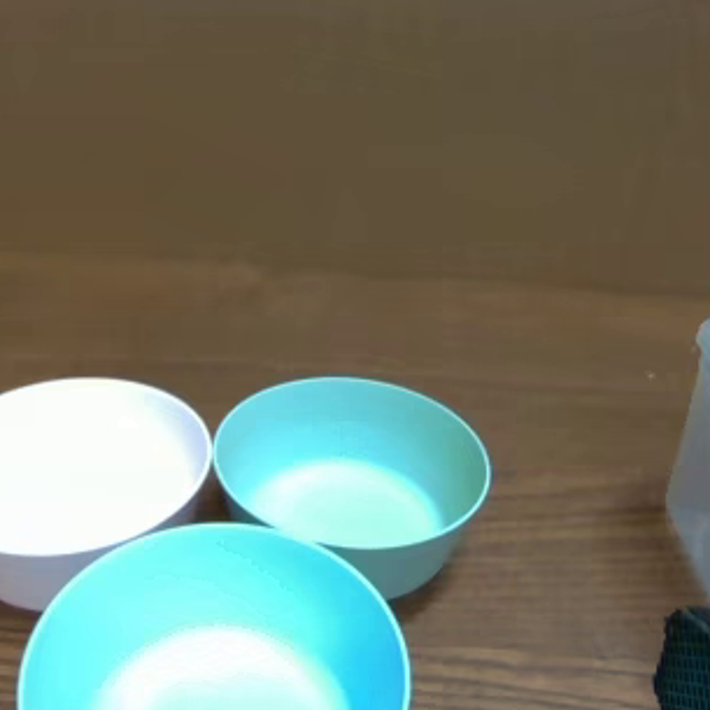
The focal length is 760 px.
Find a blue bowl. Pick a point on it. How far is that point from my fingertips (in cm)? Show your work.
Where the fingertips would meet: pixel (288, 633), depth ≈ 9.5 cm
Blue bowl: pixel (213, 669), depth ≈ 27.8 cm
Ahead = object depth - fingertip depth = 27.8 - 9.5 = 18.3 cm
Right of the fingertips ≈ -3.0 cm
Down from the fingertips ≈ 7.8 cm
Straight-line distance = sqrt(ahead^2 + right^2 + down^2) = sqrt(18.3^2 + (-3.0)^2 + 7.8^2) = 20.1 cm
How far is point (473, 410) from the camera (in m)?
0.450
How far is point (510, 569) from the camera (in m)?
0.339
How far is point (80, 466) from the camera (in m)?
0.365
